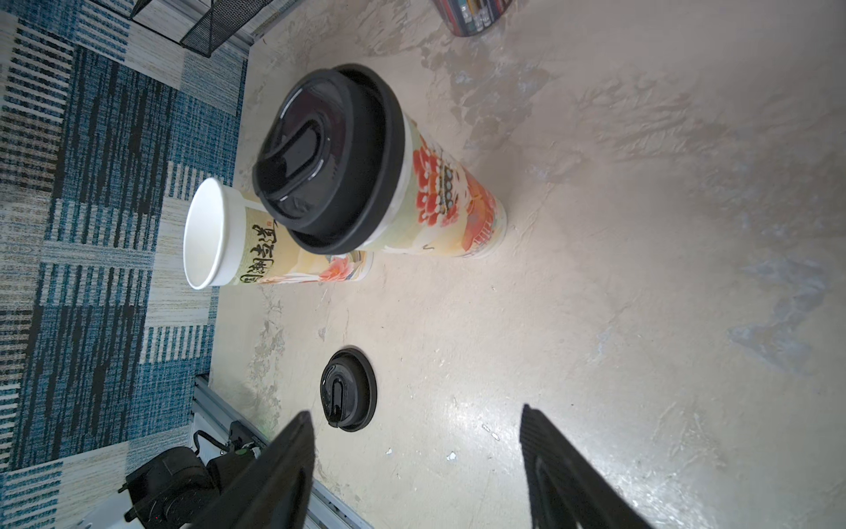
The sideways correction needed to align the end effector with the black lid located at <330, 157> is 39 mm to the left.
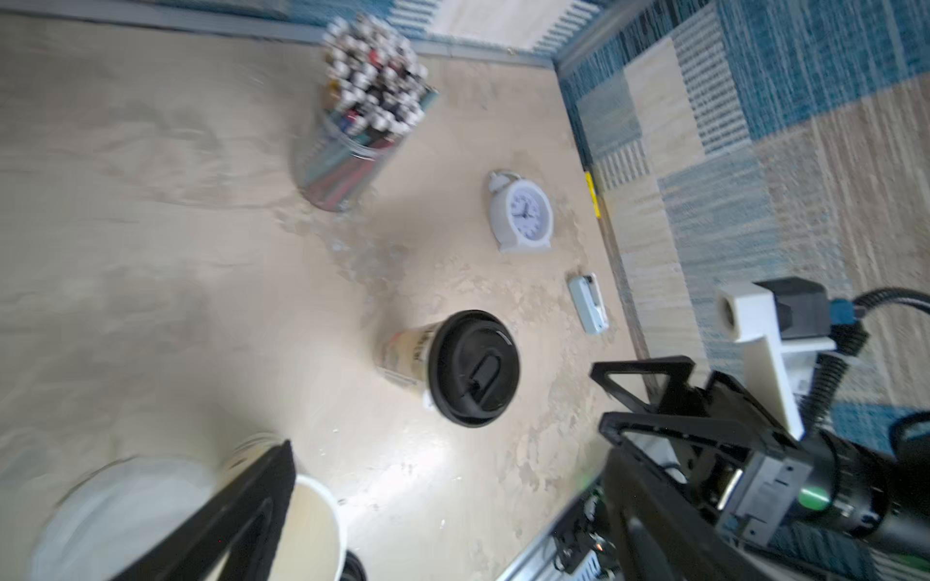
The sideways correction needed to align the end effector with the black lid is 17 mm to the right.
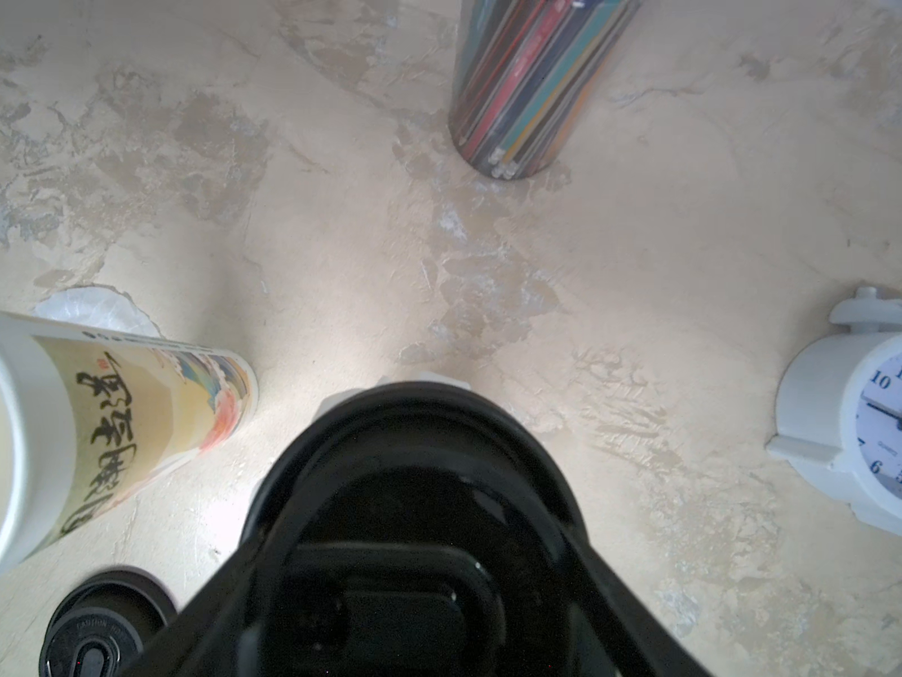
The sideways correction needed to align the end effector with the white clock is 249 mm to the right.
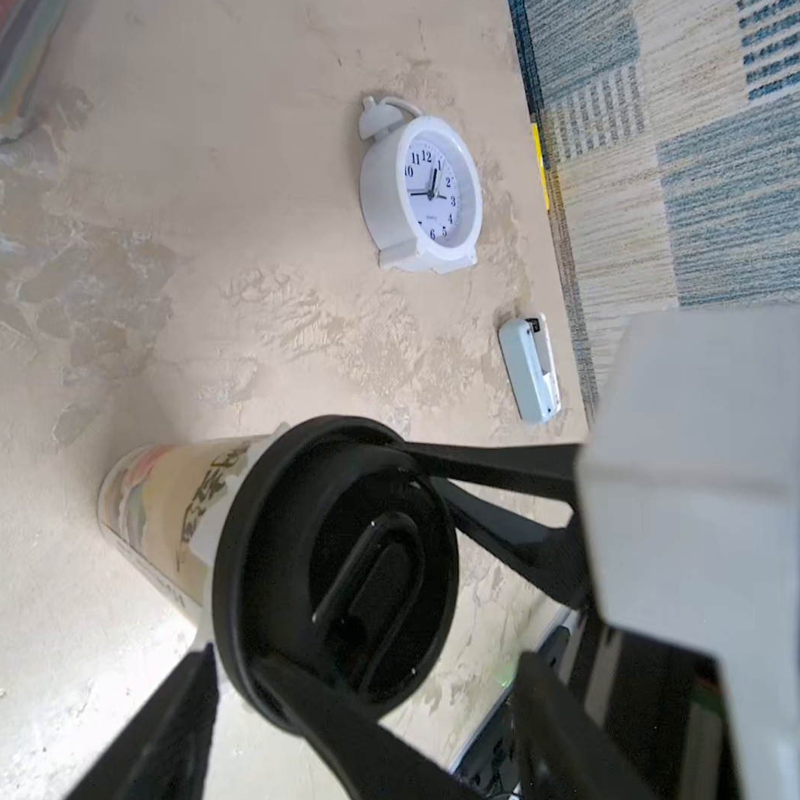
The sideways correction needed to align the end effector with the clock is 40 mm to the right.
